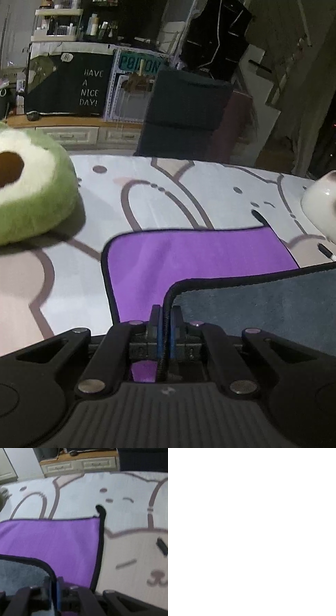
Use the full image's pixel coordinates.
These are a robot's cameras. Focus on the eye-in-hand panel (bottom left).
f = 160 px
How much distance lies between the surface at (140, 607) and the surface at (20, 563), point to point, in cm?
14.4 centimetres

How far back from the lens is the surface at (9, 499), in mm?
467 millimetres

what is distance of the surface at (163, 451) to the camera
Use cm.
87.9 centimetres

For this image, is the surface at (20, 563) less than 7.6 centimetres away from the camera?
no

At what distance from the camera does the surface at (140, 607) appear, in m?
0.072 metres

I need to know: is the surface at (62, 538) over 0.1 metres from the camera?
yes

